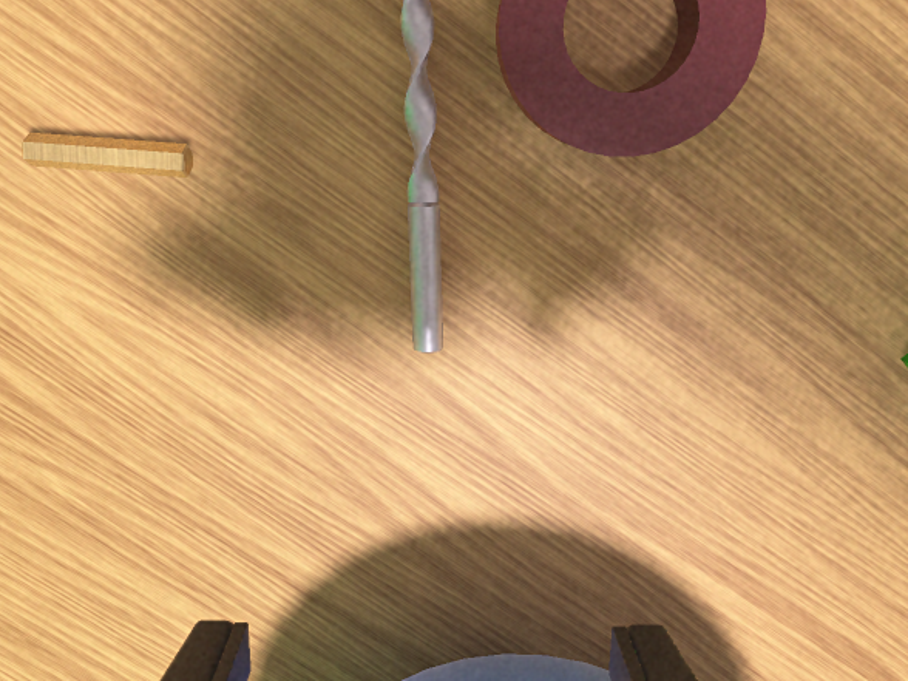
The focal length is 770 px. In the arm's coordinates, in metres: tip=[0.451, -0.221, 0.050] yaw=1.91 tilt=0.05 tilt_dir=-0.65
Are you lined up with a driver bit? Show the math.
Driver bit: at (107, 155)
Going straight down, the gripper lands at: (442, 419)
Gap right in the picture ≈ -0.092 m
Gap up in the picture ≈ 0.080 m
Picture right, in the arm's axes = (cos(yaw), sin(yaw)) = (cos(1.91), sin(1.91)) = (-0.333, 0.943)
Picture up, in the arm's axes = (-sin(yaw), cos(yaw)) = (-0.943, -0.333)
Move = gap right × picture right + gap up × picture up = -0.092 × (-0.333, 0.943) + 0.080 × (-0.943, -0.333) = (-0.045, -0.113) m
Target = tip + move = (0.451, -0.221) + (-0.045, -0.113) = (0.406, -0.334) m
Distance to move = √((-0.045)² + (-0.113)²) = 0.122 m
Lined up (within 0.02 m)? 0.122 ≥ 0.02, so no
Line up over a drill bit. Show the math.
Drill bit: at (422, 181)
Going straight down, the gripper lands at: (442, 419)
Gap right in the picture ≈ -0.005 m
Gap up in the picture ≈ 0.073 m
Picture right, in the arm's axes = (cos(yaw), sin(yaw)) = (cos(1.91), sin(1.91)) = (-0.333, 0.943)
Picture up, in the arm's axes = (-sin(yaw), cos(yaw)) = (-0.943, -0.333)
Move = gap right × picture right + gap up × picture up = -0.005 × (-0.333, 0.943) + 0.073 × (-0.943, -0.333) = (-0.067, -0.029) m
Target = tip + move = (0.451, -0.221) + (-0.067, -0.029) = (0.384, -0.250) m
Distance to move = √((-0.067)² + (-0.029)²) = 0.073 m
Lined up to begin with (within 0.02 m)? 0.073 ≥ 0.02, so no
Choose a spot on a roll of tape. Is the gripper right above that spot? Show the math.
Roll of tape: at (694, 67)
Going straight down, the gripper lands at: (442, 419)
Gap right in the picture ≈ 0.061 m
Gap up in the picture ≈ 0.100 m
Picture right, in the arm's axes = (cos(yaw), sin(yaw)) = (cos(1.91), sin(1.91)) = (-0.333, 0.943)
Picture up, in the arm's axes = (-sin(yaw), cos(yaw)) = (-0.943, -0.333)
Move = gap right × picture right + gap up × picture up = 0.061 × (-0.333, 0.943) + 0.100 × (-0.943, -0.333) = (-0.115, 0.024) m
Target = tip + move = (0.451, -0.221) + (-0.115, 0.024) = (0.336, -0.197) m
Distance to move = √((-0.115)² + 0.024²) = 0.117 m
Lined up (within 0.02 m)? 0.117 ≥ 0.02, so no
